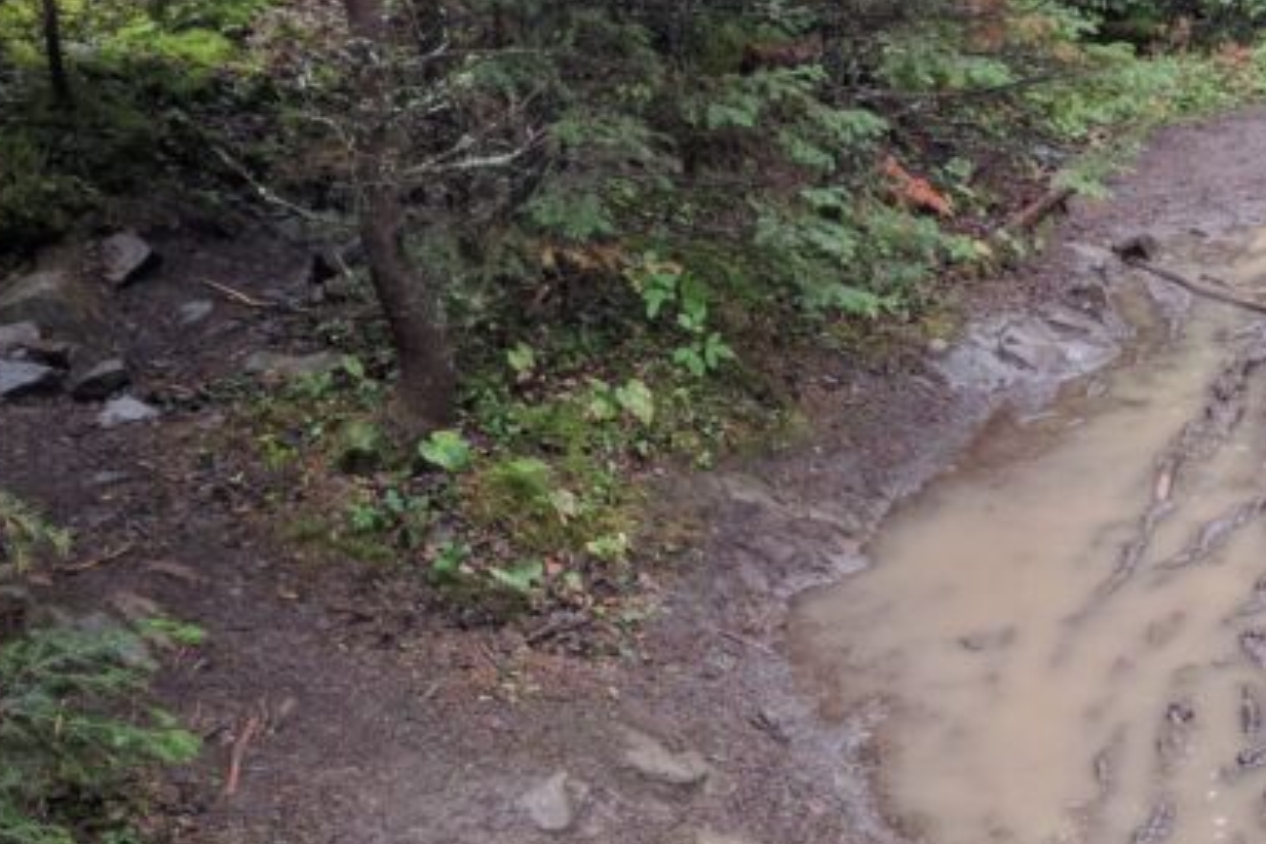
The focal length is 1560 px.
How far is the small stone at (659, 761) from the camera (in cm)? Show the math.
Edge pixels: (620, 747), (707, 779)
Physical size ≈ 41.0 cm
Size in pixels = √((707 - 620)² + (779 - 747)²) = 93 px
Distance = focal length · physical size / size in pixels = 1560 · 41.0 / 93 = 687.7 cm
